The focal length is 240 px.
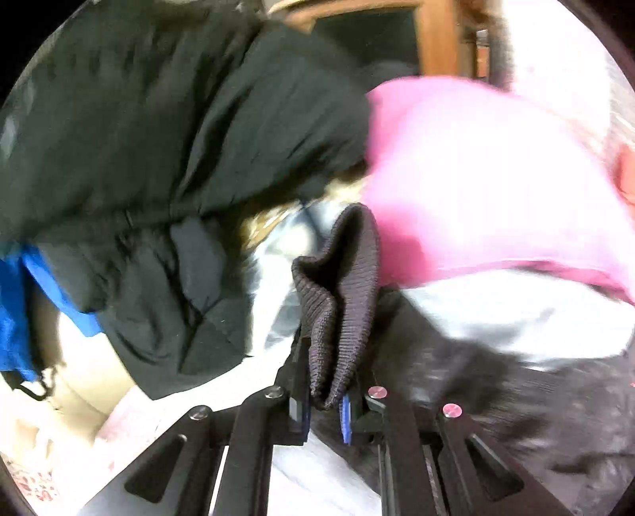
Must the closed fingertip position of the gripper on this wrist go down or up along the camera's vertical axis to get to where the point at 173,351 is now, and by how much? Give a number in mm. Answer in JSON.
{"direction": "down", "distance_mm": 31}

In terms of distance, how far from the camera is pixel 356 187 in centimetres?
23.4

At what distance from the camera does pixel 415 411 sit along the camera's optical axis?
67 millimetres

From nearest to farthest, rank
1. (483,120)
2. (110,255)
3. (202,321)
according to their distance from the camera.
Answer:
(483,120)
(110,255)
(202,321)

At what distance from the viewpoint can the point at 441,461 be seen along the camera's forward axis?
0.160 ft

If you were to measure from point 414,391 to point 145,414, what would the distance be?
308 mm

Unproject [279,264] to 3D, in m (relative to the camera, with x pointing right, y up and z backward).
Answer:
(-0.040, 0.013, -0.240)

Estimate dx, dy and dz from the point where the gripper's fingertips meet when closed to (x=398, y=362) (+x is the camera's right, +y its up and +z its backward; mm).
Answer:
(49, -18, -16)

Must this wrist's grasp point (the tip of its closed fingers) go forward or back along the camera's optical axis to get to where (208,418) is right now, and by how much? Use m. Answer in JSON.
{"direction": "back", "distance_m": 0.071}

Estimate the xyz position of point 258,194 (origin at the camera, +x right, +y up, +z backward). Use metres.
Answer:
(-0.058, 0.078, -0.215)

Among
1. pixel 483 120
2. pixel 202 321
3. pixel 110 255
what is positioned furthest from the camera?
pixel 202 321

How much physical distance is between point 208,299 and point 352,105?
0.680 ft

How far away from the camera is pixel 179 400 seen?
221 mm

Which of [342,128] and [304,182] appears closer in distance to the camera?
[342,128]

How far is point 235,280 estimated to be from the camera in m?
0.223

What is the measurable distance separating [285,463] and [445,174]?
25.9 centimetres

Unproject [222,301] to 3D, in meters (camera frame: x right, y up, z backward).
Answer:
(-0.088, -0.022, -0.208)

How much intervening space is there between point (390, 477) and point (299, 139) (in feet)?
0.704

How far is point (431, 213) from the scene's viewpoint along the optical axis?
5.11 inches

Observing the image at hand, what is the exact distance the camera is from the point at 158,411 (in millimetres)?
215

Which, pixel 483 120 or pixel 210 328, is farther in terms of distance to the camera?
pixel 210 328

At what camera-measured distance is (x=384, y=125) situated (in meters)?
0.159

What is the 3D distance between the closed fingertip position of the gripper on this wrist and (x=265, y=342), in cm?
12.0

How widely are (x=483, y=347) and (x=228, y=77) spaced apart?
0.972 feet

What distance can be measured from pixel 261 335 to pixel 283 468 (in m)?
0.133

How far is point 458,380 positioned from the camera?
0.419 feet

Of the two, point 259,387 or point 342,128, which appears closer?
point 342,128
